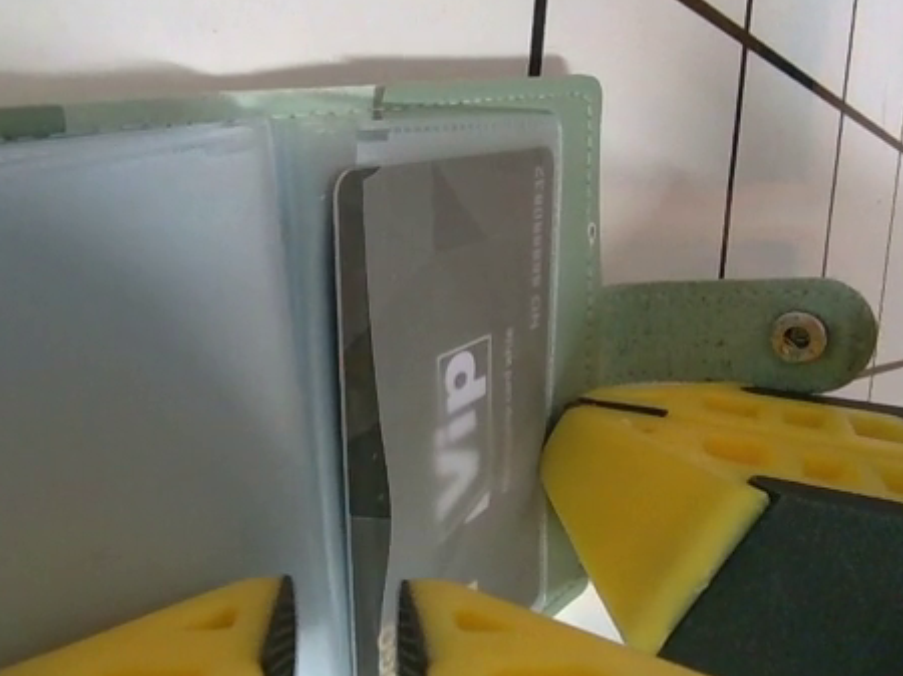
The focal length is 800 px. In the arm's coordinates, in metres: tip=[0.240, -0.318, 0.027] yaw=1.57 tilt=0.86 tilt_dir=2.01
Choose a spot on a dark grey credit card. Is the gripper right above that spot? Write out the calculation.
Dark grey credit card: at (468, 382)
Spot straight below the gripper: (296, 591)
Offset right in the picture ≈ 0.035 m
Offset up in the picture ≈ 0.022 m
Picture right, in the arm's axes = (cos(yaw), sin(yaw)) = (cos(1.57), sin(1.57)) = (0.001, 1.000)
Picture up, in the arm's axes = (-sin(yaw), cos(yaw)) = (-1.000, 0.001)
Move = offset right · picture right + offset up · picture up = 0.035 · (0.001, 1.000) + 0.022 · (-1.000, 0.001) = (-0.022, 0.035) m
New position = tip + move = (0.240, -0.318) + (-0.022, 0.035) = (0.218, -0.283) m
Length of the move = √((-0.022)² + 0.035²) = 0.041 m
Lined up (within 0.02 m)? 0.041 ≥ 0.02, so no
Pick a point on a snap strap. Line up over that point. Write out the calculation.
Snap strap: at (761, 331)
Spot straight below the gripper: (296, 591)
Offset right in the picture ≈ 0.096 m
Offset up in the picture ≈ 0.025 m
Picture right, in the arm's axes = (cos(yaw), sin(yaw)) = (cos(1.57), sin(1.57)) = (0.001, 1.000)
Picture up, in the arm's axes = (-sin(yaw), cos(yaw)) = (-1.000, 0.001)
Move = offset right · picture right + offset up · picture up = 0.096 · (0.001, 1.000) + 0.025 · (-1.000, 0.001) = (-0.025, 0.096) m
New position = tip + move = (0.240, -0.318) + (-0.025, 0.096) = (0.215, -0.222) m
Length of the move = √((-0.025)² + 0.096²) = 0.099 m
Lined up before moving (within 0.02 m)? 0.099 ≥ 0.02, so no
